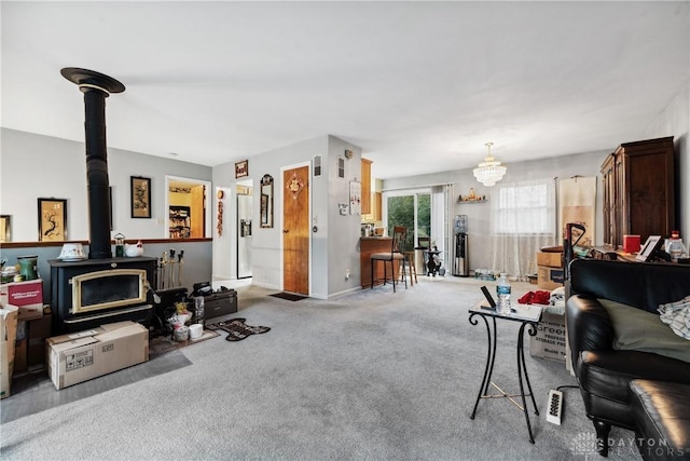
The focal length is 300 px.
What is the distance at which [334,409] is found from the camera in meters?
1.73

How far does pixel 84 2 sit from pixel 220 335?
2.71 m

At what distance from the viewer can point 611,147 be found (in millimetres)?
5125

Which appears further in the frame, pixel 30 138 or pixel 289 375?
pixel 30 138

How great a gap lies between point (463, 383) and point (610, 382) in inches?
33.7

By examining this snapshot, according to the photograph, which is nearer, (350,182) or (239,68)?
(239,68)

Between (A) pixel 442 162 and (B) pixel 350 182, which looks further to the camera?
(A) pixel 442 162

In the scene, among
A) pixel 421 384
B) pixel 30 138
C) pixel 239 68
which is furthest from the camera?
pixel 30 138

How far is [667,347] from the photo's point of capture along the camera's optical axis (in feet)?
4.74

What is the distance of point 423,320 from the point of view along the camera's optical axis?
3.45 metres

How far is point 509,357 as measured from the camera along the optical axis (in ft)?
7.82

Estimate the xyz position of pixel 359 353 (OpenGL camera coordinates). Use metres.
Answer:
(0.12, -1.04, -2.52)

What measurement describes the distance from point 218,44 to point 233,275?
15.9ft

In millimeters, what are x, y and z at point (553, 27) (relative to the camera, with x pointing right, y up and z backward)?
(1425, 1385, -2027)

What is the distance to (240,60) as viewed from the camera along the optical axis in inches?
96.2

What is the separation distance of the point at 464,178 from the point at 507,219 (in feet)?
4.25

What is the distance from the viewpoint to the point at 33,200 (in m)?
4.22

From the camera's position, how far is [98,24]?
6.55 feet

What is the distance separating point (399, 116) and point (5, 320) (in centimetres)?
386

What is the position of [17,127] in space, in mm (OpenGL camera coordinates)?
(-4441, 1390, -4027)

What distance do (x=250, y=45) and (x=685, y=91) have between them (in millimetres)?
4058

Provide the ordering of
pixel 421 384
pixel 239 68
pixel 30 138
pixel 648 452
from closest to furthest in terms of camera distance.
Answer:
pixel 648 452
pixel 421 384
pixel 239 68
pixel 30 138

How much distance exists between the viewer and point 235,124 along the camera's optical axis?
155 inches
